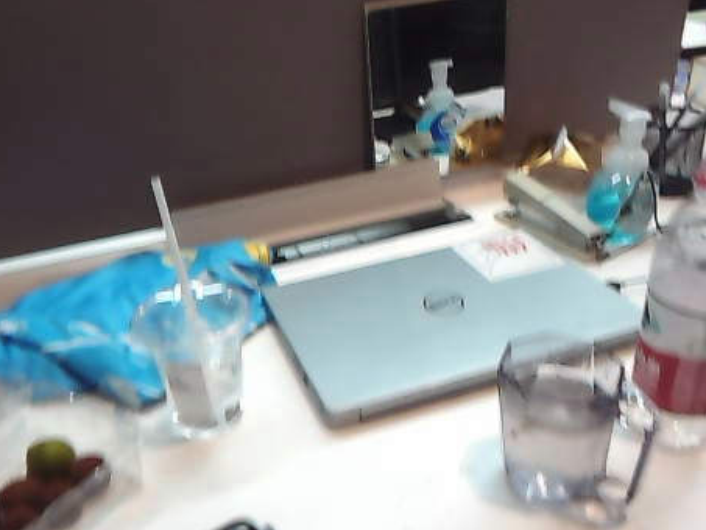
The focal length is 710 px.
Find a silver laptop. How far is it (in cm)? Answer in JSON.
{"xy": [385, 337], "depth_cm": 66.1}
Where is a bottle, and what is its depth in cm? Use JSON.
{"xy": [703, 272], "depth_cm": 46.7}
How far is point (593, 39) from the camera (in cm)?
100.3
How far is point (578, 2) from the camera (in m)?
0.968
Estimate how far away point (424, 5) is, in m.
0.894
